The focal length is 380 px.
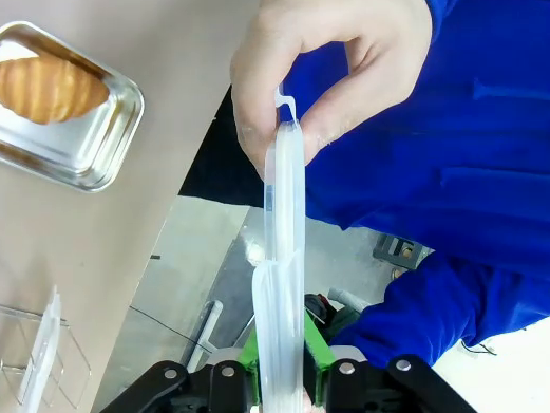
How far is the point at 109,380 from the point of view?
1549mm

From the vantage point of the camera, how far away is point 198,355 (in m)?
1.900

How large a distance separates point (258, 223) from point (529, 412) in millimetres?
2765

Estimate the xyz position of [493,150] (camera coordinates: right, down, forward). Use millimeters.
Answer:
(220, -57, 341)

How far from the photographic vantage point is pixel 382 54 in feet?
0.600

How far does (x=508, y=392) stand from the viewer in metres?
2.571

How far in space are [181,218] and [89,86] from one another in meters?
1.313

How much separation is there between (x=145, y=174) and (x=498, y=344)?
3465 mm

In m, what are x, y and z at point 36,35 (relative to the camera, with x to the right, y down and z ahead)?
(-0.223, -0.163, 0.287)

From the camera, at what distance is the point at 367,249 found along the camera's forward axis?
3.082 m

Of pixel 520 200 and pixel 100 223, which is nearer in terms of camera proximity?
pixel 520 200

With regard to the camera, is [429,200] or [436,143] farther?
[429,200]

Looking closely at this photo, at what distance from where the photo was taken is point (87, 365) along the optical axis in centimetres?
48.0

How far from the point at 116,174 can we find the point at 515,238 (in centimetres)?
46.9

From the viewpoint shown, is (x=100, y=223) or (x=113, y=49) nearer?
(x=113, y=49)

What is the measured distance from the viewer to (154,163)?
0.484 meters

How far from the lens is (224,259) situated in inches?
74.97
